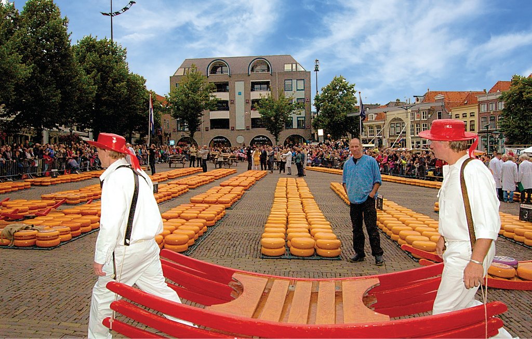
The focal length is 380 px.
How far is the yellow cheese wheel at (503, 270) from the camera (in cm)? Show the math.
Edge pixels: (488, 268), (516, 273)
Physical span ≈ 37.4 cm
Span in the image = √((516 - 488)² + (273 - 268)²) = 28 px
Distance from the camera = focal length · physical span / span in the image = 380 · 37.4 / 28 = 507.6 cm
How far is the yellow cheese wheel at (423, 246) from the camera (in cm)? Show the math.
Edge pixels: (412, 242), (435, 247)
Physical span ≈ 39.5 cm
Span in the image = √((435 - 412)² + (247 - 242)²) = 24 px
Distance from the camera = focal length · physical span / span in the image = 380 · 39.5 / 24 = 625.4 cm
